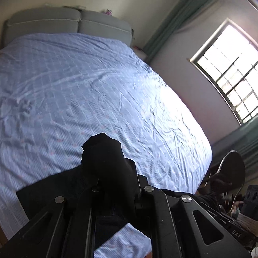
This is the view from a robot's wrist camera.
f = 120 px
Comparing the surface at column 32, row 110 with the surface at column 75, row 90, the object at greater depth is the surface at column 75, row 90.
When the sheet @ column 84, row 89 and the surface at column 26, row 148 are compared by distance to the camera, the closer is the surface at column 26, row 148.
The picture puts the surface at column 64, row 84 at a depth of 56.7 cm.
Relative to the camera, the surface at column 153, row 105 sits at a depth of 88.1 cm.
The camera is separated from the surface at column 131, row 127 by 62.7 cm.
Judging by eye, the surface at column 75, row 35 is 89.2 cm from the camera.
